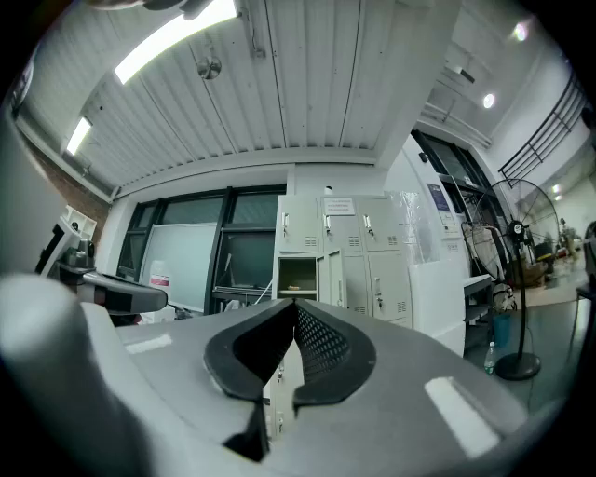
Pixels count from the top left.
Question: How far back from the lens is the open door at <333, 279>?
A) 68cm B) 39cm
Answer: A

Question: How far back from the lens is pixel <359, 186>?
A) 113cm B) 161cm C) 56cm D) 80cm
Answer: B

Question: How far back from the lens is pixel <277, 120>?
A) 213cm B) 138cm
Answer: B

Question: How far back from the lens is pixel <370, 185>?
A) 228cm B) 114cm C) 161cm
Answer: C

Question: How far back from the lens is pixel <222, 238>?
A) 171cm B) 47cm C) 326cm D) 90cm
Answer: A

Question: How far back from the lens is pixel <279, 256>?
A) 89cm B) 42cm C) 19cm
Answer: A

